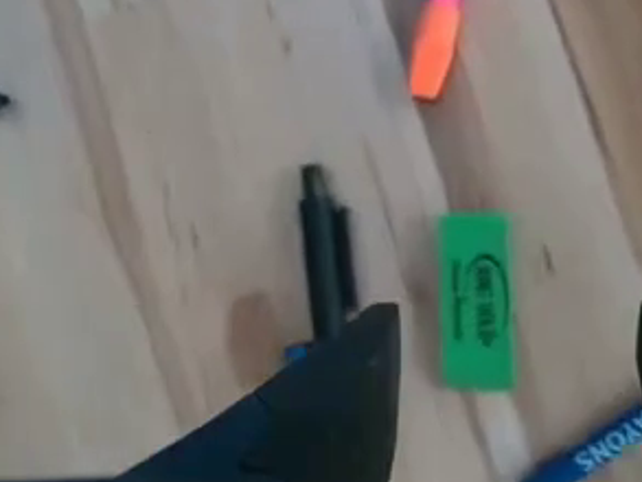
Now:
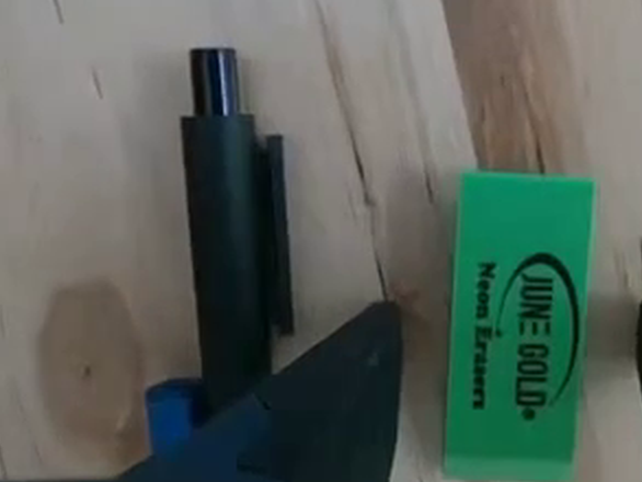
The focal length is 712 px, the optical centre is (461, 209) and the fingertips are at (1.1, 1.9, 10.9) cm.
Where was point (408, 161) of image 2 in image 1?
[412, 213]
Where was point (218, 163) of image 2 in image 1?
[316, 223]
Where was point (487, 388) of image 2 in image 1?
[462, 330]
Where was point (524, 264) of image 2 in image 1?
[475, 260]
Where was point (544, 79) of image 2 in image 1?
[480, 165]
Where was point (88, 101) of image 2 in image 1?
[251, 198]
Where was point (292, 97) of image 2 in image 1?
[351, 185]
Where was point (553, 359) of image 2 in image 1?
[497, 310]
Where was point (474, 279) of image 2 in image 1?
[449, 271]
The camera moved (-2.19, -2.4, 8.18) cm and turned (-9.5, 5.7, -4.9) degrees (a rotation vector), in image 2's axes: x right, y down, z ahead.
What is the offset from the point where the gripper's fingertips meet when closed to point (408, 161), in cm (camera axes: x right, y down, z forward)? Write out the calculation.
Match in image 1: (412, 213)
Lens distortion: small
With the camera's turn undone = (412, 213) rotated by (9.5, -5.7, 4.9) degrees = (344, 86)
Parallax in y = 86 − 161 = -75 px
Pixels from centre = 86 − 209 = -123 px
Depth = (focal length × move down − pixels from centre × move ahead) ÷ parallax = (712 × (-2.4) − (-123) × 8.18) ÷ (-75) = (-1708.8 − (-1006.14)) ÷ (-75) = -702.66 ÷ (-75) = 9.4 cm
Right of the camera = (x − centre x) × depth ÷ focal length = (408 − 461) × 9.4 ÷ 712 = -0.7 cm
Down from the camera = (y − centre y) × depth ÷ focal length = (161 − 209) × 9.4 ÷ 712 = -0.6 cm
From the fingertips = (right, down, depth) − fingertips = (-0.7, -0.6, 9.4) − (1.1, 1.9, 10.9) = (-1.8, -2.5, -1.5) cm
Between the fingers? no
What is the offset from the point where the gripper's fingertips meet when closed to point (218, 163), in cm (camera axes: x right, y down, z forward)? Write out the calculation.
Match in image 1: (316, 223)
Lens distortion: small
With the camera's turn undone = (316, 223) rotated by (9.5, -5.7, 4.9) degrees = (243, 87)
Parallax in y = 87 − 163 = -76 px
Pixels from centre = 87 − 209 = -122 px
Depth = (focal length × move down − pixels from centre × move ahead) ÷ parallax = (712 × (-2.4) − (-122) × 8.18) ÷ (-76) = (-1708.8 − (-997.96)) ÷ (-76) = -710.84 ÷ (-76) = 9.4 cm
Right of the camera = (x − centre x) × depth ÷ focal length = (218 − 461) × 9.4 ÷ 712 = -3.2 cm
Down from the camera = (y − centre y) × depth ÷ focal length = (163 − 209) × 9.4 ÷ 712 = -0.6 cm
From the fingertips = (right, down, depth) − fingertips = (-3.2, -0.6, 9.4) − (1.1, 1.9, 10.9) = (-4.3, -2.5, -1.5) cm
Between the fingers? no
